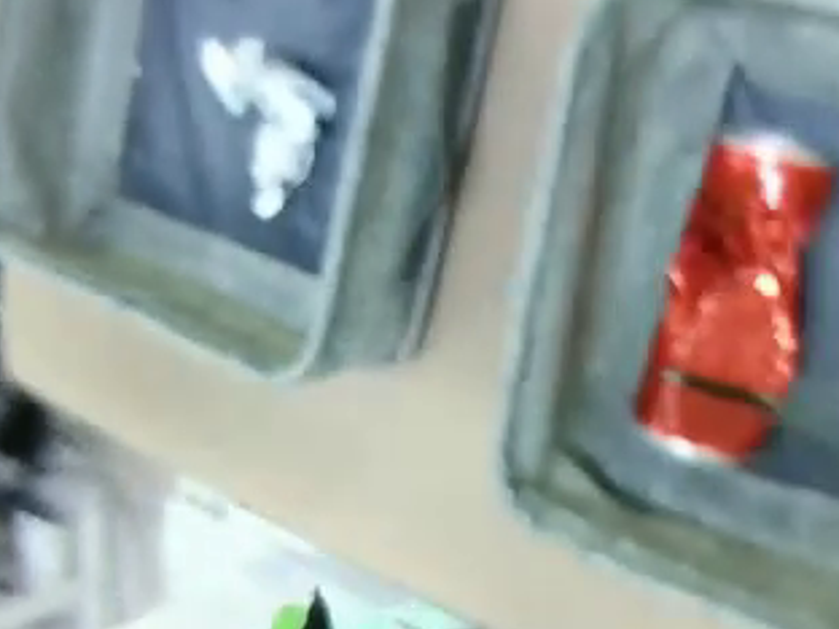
Operator: What would a ruler say the red can is, lengthwise, in inches? Answer in a sentence.
Robot: I make the red can about 4.9 inches.
